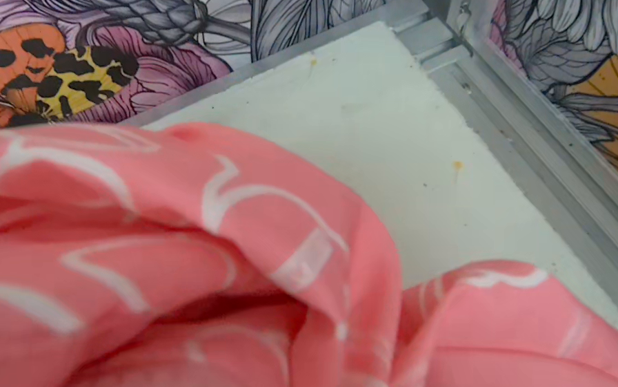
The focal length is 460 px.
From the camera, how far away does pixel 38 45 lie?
9.93 inches

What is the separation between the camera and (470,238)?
24.6 centimetres

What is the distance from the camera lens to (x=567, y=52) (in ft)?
1.027

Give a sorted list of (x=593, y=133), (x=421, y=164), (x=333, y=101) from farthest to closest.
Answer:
(x=593, y=133) → (x=333, y=101) → (x=421, y=164)

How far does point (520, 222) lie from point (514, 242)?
1.2 centimetres

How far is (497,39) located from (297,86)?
160mm

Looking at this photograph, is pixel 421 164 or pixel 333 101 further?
pixel 333 101

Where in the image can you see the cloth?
[42,339]

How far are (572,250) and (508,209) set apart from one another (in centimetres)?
3.3

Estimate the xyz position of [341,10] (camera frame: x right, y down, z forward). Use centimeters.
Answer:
(2.2, -12.4, 34.4)

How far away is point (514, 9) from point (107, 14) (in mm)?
271

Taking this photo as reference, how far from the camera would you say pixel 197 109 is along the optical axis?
29.5 cm

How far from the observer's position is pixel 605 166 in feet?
1.046

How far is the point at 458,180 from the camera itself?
0.860ft

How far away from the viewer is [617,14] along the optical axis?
27.4 centimetres

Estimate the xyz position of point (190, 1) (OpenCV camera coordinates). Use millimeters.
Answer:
(-74, -108, 278)

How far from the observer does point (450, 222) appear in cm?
25.0
